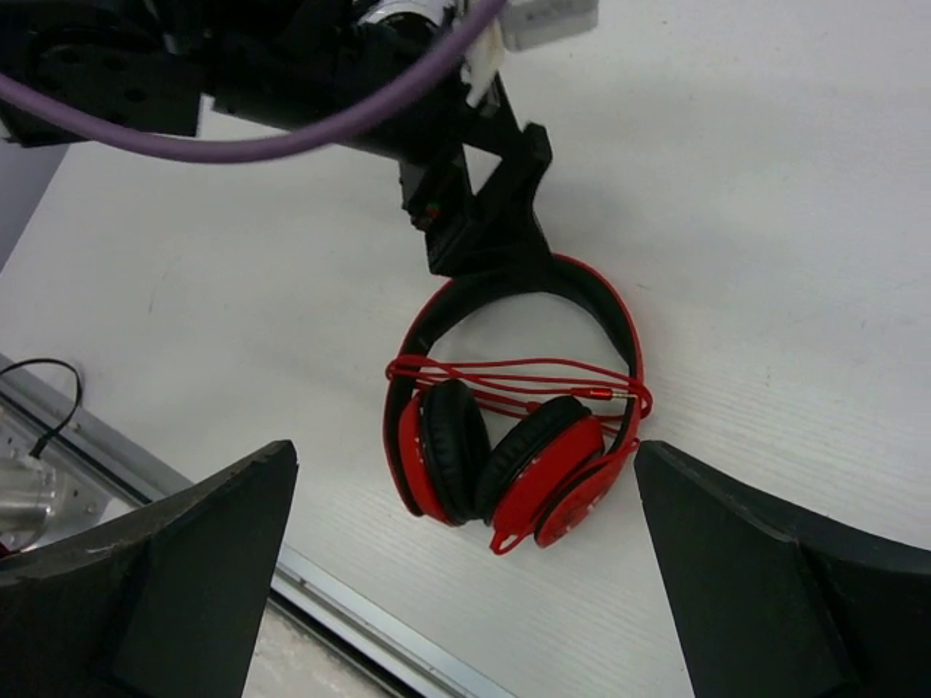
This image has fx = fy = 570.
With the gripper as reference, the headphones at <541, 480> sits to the right.
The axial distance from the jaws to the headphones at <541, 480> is 7 cm.
